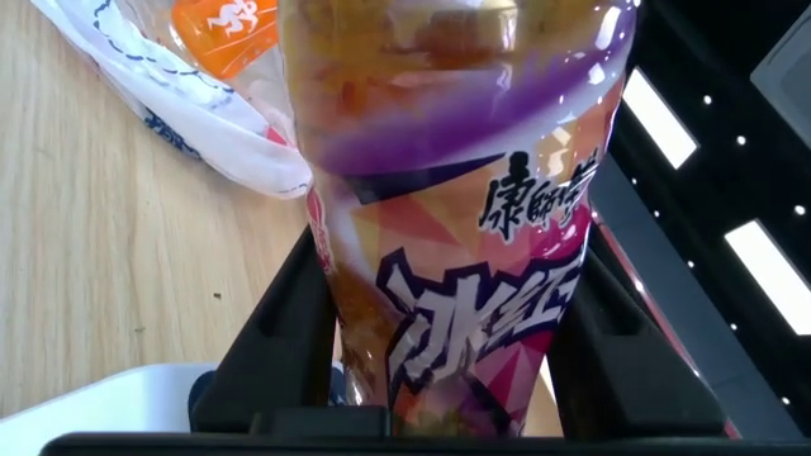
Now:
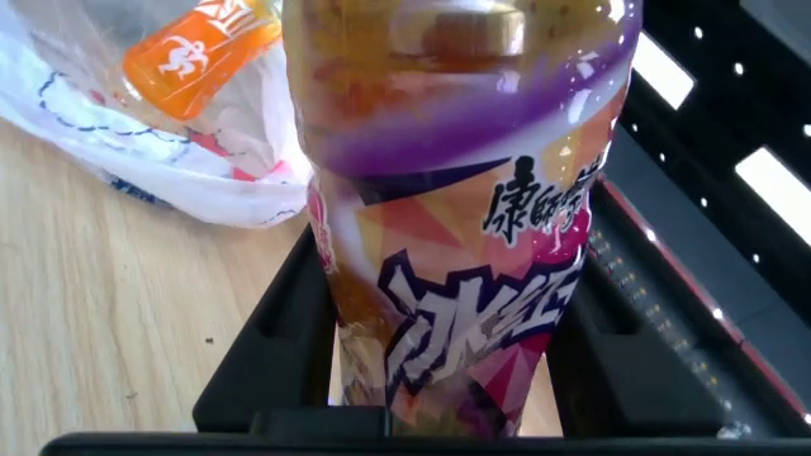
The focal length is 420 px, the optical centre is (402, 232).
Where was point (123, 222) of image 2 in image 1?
[151, 159]
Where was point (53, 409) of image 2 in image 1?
[64, 322]
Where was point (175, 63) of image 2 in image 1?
[224, 19]
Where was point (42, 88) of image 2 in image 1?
[98, 8]
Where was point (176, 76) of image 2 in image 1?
[223, 32]
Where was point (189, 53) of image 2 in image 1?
[240, 12]
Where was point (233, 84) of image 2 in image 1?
[270, 56]
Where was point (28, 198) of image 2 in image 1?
[67, 112]
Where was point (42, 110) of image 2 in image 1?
[95, 30]
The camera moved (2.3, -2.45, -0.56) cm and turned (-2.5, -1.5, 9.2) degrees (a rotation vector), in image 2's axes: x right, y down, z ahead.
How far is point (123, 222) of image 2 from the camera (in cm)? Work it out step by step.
Same point in image 1: (151, 159)
Lens distortion: small
Without the rotation = (151, 159) rotated by (2.5, 1.5, -9.2) degrees = (154, 181)
Parallax in y = 181 - 222 = -41 px
Pixels from centre = 181 - 232 = -51 px
Depth = (focal length * move down - pixels from centre * move ahead) / parallax = (420 * (-2.45) - (-51) * (-0.56)) / (-41) = (-1029 - 28.56) / (-41) = -1057.56 / (-41) = 25.8 cm
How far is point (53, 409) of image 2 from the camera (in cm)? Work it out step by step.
Same point in image 1: (64, 322)
Lens distortion: small
Without the rotation = (64, 322) rotated by (2.5, 1.5, -9.2) degrees = (102, 352)
Parallax in y = 352 - 409 = -57 px
Pixels from centre = 352 - 232 = 120 px
Depth = (focal length * move down - pixels from centre * move ahead) / parallax = (420 * (-2.45) - 120 * (-0.56)) / (-57) = (-1029 - (-67.2)) / (-57) = -961.8 / (-57) = 16.9 cm
